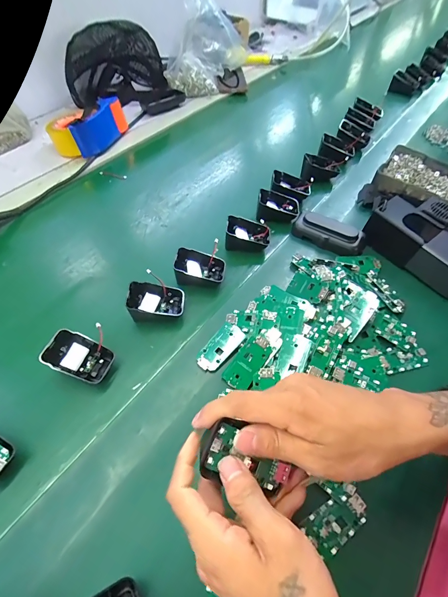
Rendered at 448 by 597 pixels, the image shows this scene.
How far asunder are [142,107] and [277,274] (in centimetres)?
59.8

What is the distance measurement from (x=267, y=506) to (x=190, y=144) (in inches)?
33.07

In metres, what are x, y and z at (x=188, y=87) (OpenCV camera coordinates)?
(-0.088, -0.530, 0.786)

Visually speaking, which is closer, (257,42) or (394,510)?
(394,510)

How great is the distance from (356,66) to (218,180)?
33.27 inches

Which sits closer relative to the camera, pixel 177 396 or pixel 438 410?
pixel 438 410

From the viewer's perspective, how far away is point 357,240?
46.3 cm

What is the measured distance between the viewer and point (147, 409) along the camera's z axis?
0.33m

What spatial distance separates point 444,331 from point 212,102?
0.74 m

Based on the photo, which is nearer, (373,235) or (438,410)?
(438,410)

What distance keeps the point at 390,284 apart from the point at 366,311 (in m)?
0.10

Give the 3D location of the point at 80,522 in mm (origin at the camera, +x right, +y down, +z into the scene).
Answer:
(-124, 193, 269)

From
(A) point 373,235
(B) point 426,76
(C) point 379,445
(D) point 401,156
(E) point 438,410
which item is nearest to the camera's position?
(C) point 379,445

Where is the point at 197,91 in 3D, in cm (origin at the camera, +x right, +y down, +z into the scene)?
(-6.8, -52.6, 79.5)

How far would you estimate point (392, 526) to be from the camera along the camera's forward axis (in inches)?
11.09

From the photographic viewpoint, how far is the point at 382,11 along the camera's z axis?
58.81 inches

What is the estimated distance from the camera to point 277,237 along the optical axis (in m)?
0.52

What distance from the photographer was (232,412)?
0.22m

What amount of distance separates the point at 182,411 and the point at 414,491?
9.14 inches

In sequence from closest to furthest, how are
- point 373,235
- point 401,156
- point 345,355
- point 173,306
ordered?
point 345,355 → point 173,306 → point 373,235 → point 401,156

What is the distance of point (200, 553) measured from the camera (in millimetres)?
184

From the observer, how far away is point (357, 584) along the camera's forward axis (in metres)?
0.26

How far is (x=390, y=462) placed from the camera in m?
0.21
